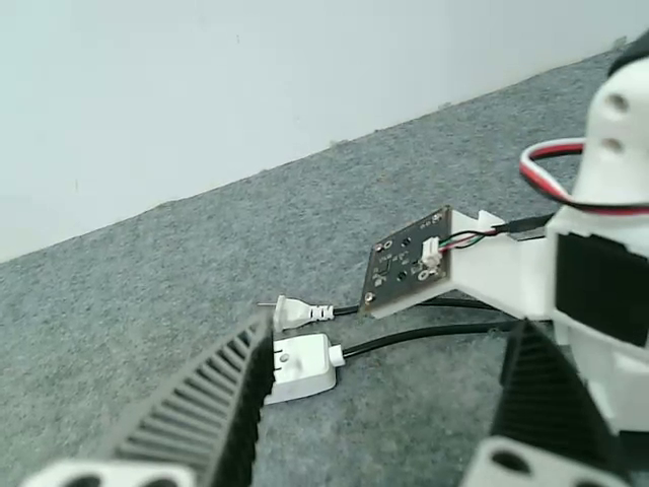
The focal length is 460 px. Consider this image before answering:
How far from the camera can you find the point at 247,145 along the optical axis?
462 mm

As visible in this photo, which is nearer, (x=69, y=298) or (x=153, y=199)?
(x=69, y=298)

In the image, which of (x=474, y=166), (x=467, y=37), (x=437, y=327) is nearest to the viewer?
(x=437, y=327)

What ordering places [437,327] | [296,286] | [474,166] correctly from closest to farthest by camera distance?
1. [437,327]
2. [296,286]
3. [474,166]

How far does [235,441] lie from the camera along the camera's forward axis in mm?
87

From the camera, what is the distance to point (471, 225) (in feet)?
0.68

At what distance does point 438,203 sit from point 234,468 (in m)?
0.30

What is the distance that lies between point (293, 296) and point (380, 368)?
8.9 centimetres

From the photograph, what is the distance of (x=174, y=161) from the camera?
1.499 feet

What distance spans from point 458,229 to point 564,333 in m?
0.06

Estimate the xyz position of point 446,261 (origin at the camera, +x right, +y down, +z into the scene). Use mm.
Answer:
(53, 7, 195)

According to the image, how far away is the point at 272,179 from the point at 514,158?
0.727 feet

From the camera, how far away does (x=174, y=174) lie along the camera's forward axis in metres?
0.46

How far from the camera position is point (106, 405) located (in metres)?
0.29

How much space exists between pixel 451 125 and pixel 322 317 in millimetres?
252

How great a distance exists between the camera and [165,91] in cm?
42.0

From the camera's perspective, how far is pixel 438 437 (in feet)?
0.73

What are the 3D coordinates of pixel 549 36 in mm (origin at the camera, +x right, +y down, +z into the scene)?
(221, -203, 448)

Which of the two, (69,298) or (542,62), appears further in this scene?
(542,62)

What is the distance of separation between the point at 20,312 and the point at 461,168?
39.3 centimetres

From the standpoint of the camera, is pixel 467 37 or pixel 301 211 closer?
pixel 301 211

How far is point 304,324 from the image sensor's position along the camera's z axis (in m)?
0.30

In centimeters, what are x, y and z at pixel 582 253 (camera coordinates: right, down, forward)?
(8.5, 0.3, 15.1)
